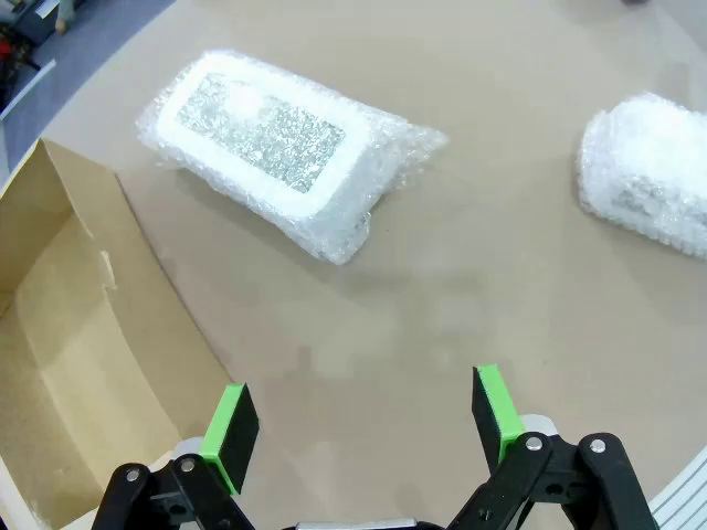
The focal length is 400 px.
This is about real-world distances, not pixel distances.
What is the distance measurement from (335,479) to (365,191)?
0.606 ft

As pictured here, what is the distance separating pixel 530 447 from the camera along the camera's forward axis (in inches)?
3.52

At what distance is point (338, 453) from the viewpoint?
24.4 centimetres

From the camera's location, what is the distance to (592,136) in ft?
0.671

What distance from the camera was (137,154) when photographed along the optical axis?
293 mm

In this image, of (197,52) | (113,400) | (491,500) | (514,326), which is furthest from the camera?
(197,52)

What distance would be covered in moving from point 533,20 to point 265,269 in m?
0.281

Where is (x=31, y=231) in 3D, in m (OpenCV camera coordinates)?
(-0.276, -0.034, 0.262)

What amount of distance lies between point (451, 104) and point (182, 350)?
0.781 feet

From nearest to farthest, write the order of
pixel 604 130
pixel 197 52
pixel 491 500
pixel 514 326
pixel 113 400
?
pixel 491 500 < pixel 604 130 < pixel 514 326 < pixel 113 400 < pixel 197 52

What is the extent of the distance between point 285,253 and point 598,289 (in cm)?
20.8

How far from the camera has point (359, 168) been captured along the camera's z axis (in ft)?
0.674

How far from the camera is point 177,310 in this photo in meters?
0.255

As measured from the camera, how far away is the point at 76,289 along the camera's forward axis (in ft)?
0.941

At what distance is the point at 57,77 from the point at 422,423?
8.095ft

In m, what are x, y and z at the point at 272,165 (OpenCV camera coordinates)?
(-0.045, -0.057, 0.208)

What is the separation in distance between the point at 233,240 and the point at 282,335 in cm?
7.4

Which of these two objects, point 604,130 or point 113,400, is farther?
point 113,400

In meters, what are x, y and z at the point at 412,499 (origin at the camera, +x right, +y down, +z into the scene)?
(0.037, 0.150, 0.233)

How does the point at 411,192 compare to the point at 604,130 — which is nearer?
the point at 604,130

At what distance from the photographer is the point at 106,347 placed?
27.6 centimetres

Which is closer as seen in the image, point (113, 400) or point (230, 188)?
point (230, 188)

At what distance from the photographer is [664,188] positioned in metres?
0.157
